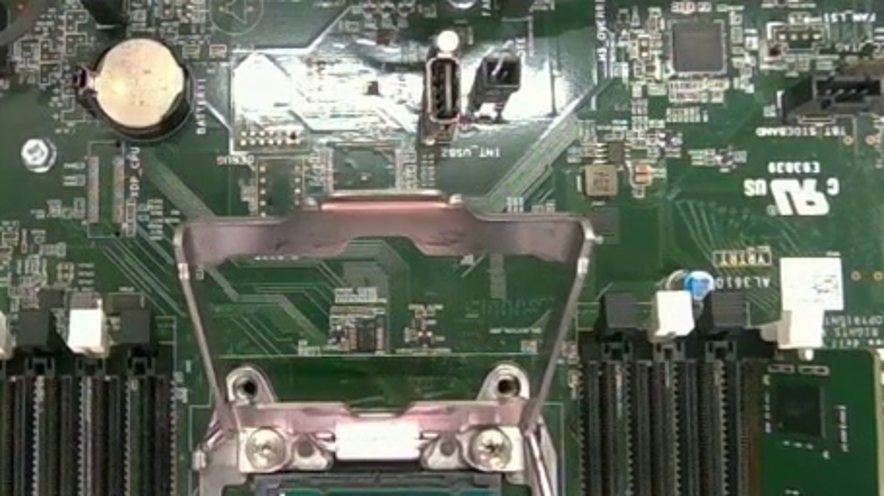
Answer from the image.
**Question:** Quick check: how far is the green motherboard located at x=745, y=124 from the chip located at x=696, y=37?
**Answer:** 2.2 cm.

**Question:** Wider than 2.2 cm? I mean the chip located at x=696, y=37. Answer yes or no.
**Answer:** No.

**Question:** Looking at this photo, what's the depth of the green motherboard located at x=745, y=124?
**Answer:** 16.7 cm.

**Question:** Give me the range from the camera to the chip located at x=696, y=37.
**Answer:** 16.9 cm.

